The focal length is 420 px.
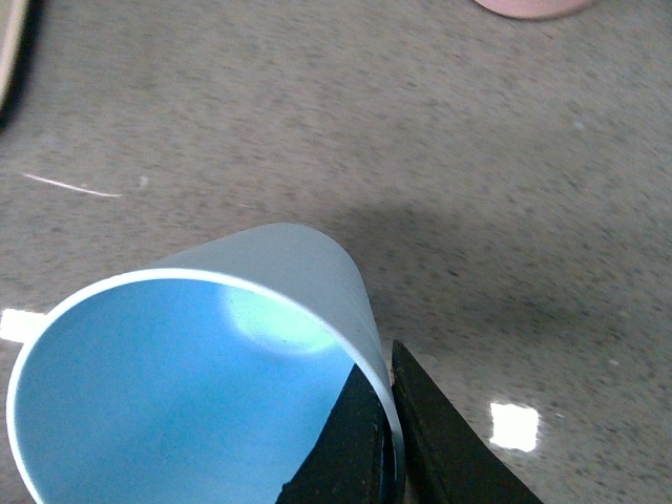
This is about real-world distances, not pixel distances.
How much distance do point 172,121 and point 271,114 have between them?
7.0 centimetres

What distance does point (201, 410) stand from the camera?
138 mm

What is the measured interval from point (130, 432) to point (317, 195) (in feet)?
0.54

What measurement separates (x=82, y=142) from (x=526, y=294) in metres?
0.30

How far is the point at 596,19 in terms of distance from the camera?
21.8 cm

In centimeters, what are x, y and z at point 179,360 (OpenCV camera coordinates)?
(-5.3, 3.5, 14.1)

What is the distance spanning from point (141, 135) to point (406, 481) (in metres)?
0.28

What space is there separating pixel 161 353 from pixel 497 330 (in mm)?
161

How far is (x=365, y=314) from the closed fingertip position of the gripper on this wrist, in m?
0.02

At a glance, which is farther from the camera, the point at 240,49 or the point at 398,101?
the point at 240,49

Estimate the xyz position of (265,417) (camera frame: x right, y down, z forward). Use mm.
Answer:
(-26, 57, 149)

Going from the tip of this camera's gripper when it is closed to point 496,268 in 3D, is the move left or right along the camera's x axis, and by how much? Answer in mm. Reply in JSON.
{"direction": "right", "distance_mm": 75}

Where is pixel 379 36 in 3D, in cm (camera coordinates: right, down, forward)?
(2.5, -13.1, 24.7)

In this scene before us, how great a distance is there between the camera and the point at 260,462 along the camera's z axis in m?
0.13

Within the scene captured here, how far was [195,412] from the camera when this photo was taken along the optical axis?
0.14 meters

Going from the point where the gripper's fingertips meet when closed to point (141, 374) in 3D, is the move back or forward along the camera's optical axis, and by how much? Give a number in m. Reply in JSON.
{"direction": "forward", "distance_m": 0.021}

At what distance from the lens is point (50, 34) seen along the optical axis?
30.9cm

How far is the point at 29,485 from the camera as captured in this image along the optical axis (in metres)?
0.08

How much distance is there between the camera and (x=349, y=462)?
0.06 metres

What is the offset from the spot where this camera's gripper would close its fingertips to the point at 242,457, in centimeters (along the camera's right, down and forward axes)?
(-3.7, 4.0, 2.9)

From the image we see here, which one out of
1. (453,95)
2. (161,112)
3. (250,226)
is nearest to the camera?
(453,95)

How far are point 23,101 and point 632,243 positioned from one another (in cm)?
40.7

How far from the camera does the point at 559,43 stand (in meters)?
0.22

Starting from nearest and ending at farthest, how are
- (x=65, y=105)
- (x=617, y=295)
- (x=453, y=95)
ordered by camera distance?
(x=617, y=295) < (x=453, y=95) < (x=65, y=105)

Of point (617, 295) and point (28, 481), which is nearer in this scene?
point (28, 481)

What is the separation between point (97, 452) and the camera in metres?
0.10

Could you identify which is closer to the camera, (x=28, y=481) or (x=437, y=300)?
(x=28, y=481)
